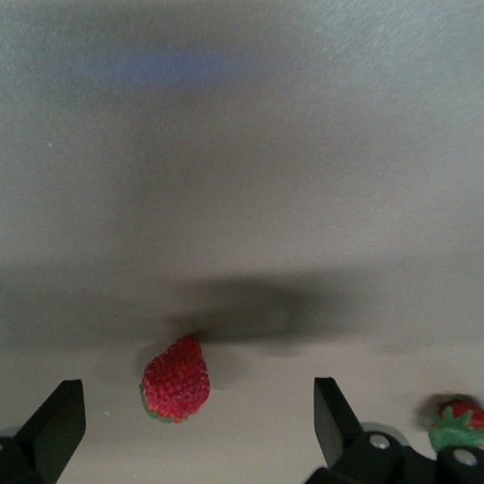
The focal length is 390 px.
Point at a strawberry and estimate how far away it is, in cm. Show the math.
Location: (174, 387)
Endpoints: (145, 408), (204, 362)
Apparent span = sqrt((204 - 145)^2 + (408 - 362)^2) = 75 px
Actual span ≈ 3.4 cm
Distance = focal length * actual span / apparent span = 390 * 3.4 / 75 = 17.7 cm
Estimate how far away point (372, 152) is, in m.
0.134
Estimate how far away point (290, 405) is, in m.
0.203
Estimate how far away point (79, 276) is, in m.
0.167
